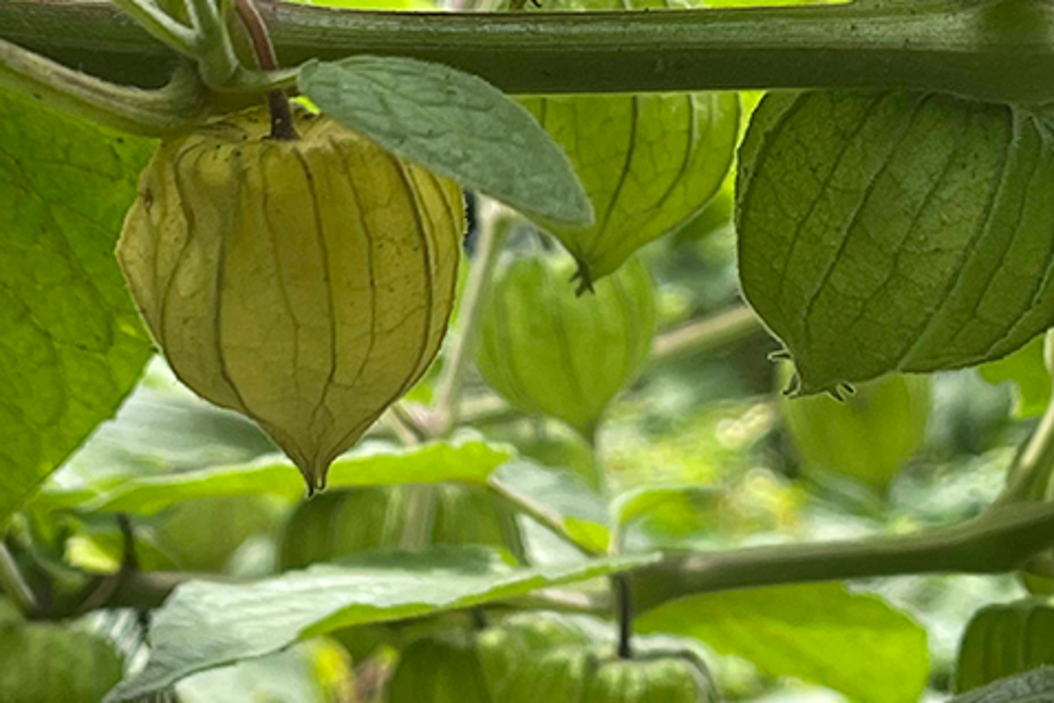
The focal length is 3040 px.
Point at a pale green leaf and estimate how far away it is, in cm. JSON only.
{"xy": [329, 607], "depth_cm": 33.3}
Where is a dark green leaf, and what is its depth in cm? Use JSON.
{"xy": [453, 128], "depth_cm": 24.4}
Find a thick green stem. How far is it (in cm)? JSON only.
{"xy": [916, 549], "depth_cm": 37.2}
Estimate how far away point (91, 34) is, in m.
0.279
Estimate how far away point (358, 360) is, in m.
0.279
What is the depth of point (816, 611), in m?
0.417
